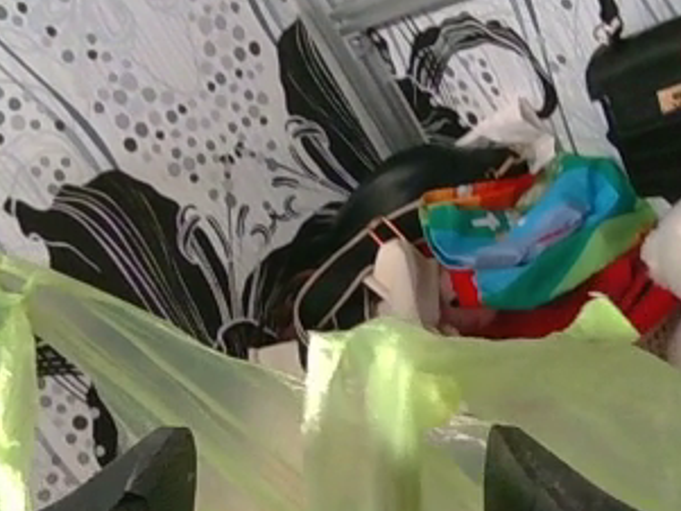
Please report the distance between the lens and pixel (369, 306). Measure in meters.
Approximately 0.893 meters.
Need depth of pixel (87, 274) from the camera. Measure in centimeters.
Approximately 87.3 centimeters.
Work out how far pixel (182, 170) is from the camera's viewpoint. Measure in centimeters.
Approximately 93.0 centimeters.
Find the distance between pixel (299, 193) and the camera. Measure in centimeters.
Approximately 101.6 centimeters.
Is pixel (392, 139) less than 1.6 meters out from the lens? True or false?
True.
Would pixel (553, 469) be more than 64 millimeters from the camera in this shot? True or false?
True.
